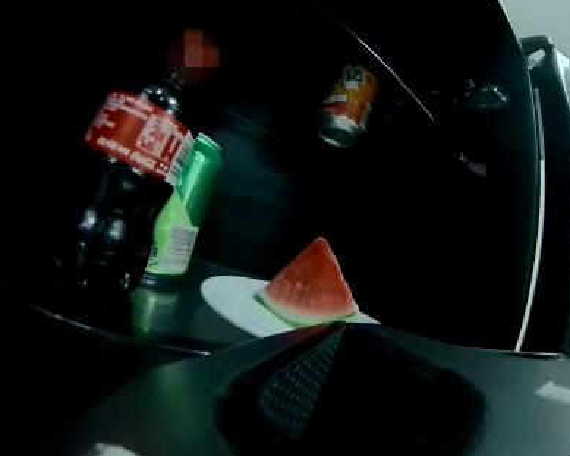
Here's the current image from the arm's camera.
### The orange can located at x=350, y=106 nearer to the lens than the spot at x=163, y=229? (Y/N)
N

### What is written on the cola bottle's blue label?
The cola bottle's label is red, not blue, and it has white Coca-Cola lettering.

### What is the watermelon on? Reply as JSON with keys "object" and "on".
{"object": "watermelon", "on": "white plate"}

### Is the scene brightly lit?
No, most of the scene is very dark.

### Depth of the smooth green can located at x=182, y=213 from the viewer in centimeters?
around 16.8 centimeters

